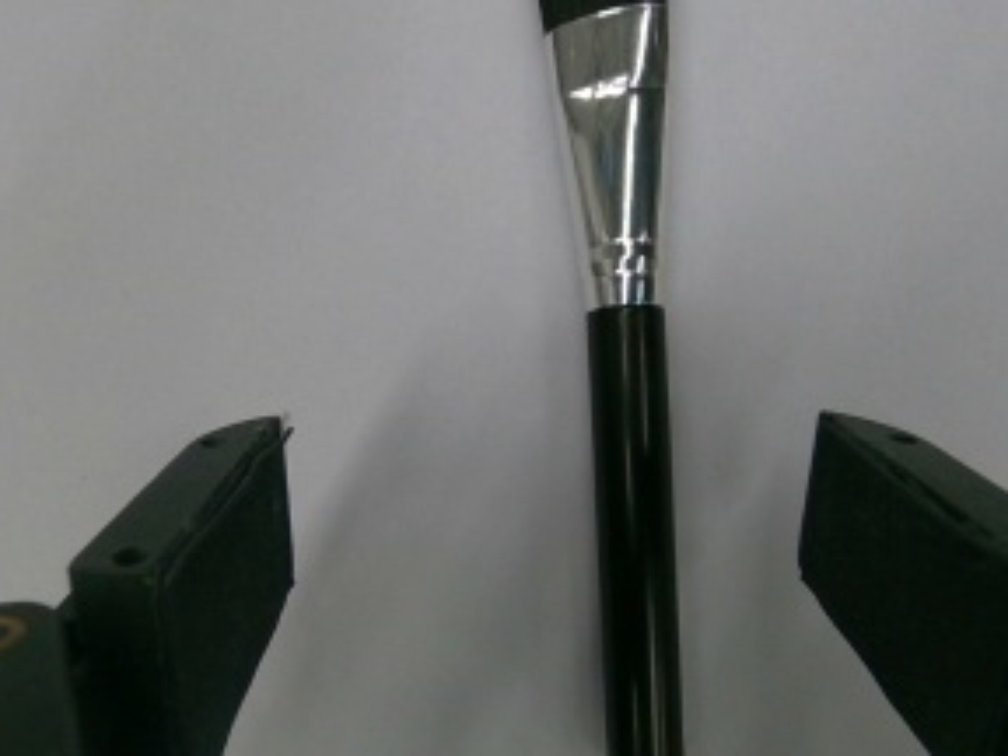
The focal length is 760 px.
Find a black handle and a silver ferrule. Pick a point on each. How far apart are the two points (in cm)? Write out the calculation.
Black handle: at (624, 327), depth ≈ 11.4 cm
Silver ferrule: at (607, 47), depth ≈ 11.6 cm
Gap across the image ≈ 4.4 cm
Depth gap = 11.6 − 11.4 = 0.2 cm
Straight-line distance = √(gap across the image² + depth gap²) = √(4.4² + 0.2²) = 4.4 cm
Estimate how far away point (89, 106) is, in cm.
13.5
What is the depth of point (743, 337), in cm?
12.0
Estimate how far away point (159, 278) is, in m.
0.13
